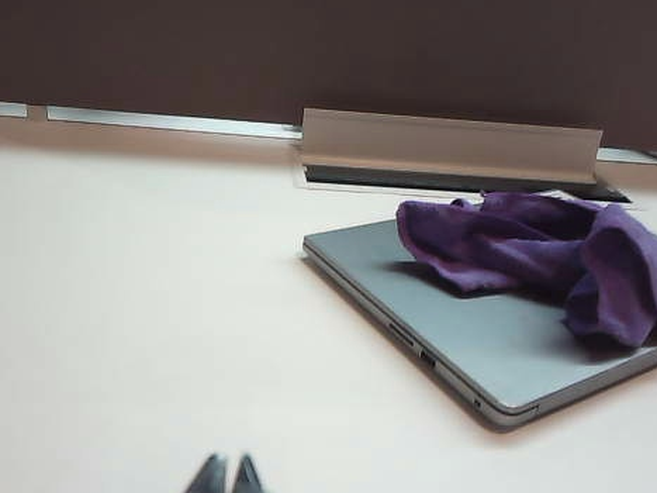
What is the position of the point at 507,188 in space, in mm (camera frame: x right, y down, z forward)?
(206, -68, 749)

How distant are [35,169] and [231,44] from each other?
25.7 centimetres

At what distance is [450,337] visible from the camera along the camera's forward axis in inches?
16.86

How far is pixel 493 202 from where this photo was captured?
49.9 cm

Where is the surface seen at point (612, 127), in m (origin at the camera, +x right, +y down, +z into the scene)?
(0.359, -0.151, 0.829)

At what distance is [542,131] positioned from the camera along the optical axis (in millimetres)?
792

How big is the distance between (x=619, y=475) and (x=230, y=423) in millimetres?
218

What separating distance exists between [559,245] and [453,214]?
79 millimetres

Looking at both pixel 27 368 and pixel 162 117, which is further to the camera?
pixel 162 117

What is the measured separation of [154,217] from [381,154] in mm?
318

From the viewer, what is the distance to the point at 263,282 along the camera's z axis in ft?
1.626

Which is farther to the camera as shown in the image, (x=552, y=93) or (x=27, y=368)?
(x=552, y=93)

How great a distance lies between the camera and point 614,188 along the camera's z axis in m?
0.784

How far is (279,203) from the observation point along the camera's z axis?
2.063 feet

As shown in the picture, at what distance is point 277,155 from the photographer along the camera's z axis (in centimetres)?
74.6

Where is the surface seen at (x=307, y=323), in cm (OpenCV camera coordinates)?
(-1.5, 5.4, 45.5)

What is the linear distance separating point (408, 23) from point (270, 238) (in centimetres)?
33.0

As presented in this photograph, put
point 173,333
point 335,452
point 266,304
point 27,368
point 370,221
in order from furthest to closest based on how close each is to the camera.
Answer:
point 370,221 → point 266,304 → point 173,333 → point 27,368 → point 335,452

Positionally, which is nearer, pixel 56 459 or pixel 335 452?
pixel 56 459

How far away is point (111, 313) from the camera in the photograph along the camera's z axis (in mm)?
435

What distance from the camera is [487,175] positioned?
2.578 feet

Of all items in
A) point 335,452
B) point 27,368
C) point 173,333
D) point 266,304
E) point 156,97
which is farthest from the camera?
point 156,97

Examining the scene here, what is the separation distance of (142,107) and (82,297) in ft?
1.217
